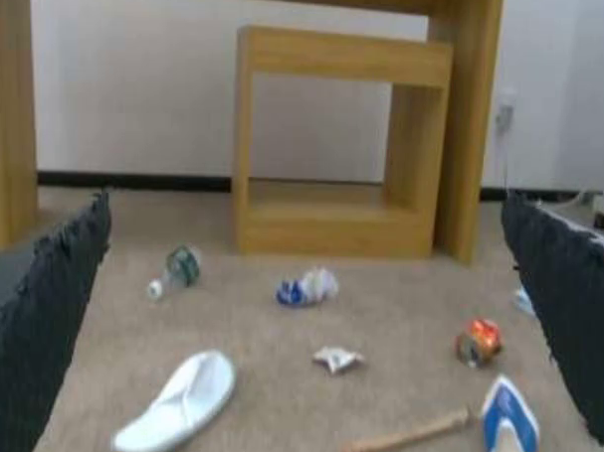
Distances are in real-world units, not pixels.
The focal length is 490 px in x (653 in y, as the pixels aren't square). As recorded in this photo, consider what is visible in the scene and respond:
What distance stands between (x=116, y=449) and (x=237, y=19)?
141.7cm

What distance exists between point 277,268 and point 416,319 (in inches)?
14.77

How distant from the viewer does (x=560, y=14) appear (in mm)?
2086

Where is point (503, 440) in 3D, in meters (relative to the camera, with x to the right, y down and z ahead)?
(0.296, 0.238, 0.727)

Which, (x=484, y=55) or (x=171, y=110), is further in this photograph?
(x=171, y=110)

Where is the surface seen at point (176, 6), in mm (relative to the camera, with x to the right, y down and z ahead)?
(-469, -617, 1740)

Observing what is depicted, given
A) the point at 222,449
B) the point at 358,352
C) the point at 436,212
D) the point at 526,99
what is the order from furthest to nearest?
the point at 526,99, the point at 436,212, the point at 358,352, the point at 222,449

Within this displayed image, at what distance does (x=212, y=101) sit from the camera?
71.85 inches

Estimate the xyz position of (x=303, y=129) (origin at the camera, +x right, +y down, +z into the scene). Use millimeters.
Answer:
(5, -290, 1910)

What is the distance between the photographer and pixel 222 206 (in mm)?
1722

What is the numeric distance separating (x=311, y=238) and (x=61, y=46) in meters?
1.086

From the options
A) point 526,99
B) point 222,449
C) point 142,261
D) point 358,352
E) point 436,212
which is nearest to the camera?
point 222,449

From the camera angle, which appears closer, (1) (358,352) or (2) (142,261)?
(1) (358,352)

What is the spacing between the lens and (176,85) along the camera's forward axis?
178.5 cm

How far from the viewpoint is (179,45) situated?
1.764 metres

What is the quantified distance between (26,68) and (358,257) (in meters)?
1.079

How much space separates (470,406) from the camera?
86.4cm

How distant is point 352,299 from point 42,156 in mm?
1264

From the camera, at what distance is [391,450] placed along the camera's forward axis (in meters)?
0.748

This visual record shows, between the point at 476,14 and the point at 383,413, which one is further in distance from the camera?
the point at 476,14

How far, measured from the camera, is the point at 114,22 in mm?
1699

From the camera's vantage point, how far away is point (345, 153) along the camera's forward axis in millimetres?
1966

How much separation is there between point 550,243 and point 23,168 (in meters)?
1.551
